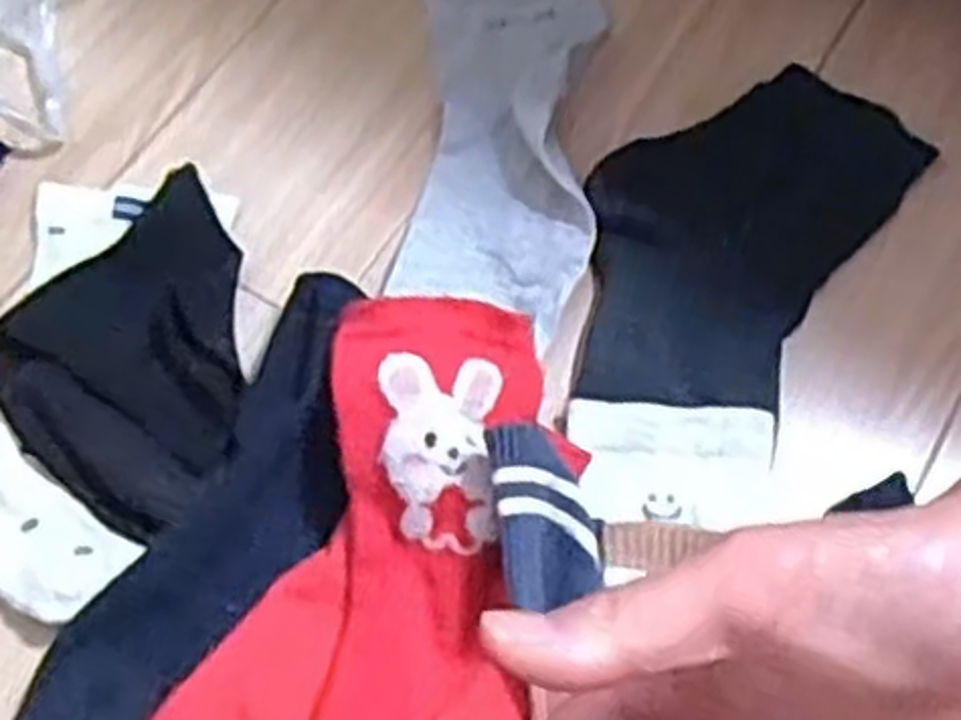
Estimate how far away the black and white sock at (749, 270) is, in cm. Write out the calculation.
Endpoints: (809, 69), (593, 513)
Real size: about 21.6 cm
Size in pixels = sqrt((809 - 593)^2 + (513 - 69)^2) = 494 px
Focal length: about 1260 px
Distance from the camera = focal length * real size / size in pixels = 1260 * 21.6 / 494 = 55.1 cm
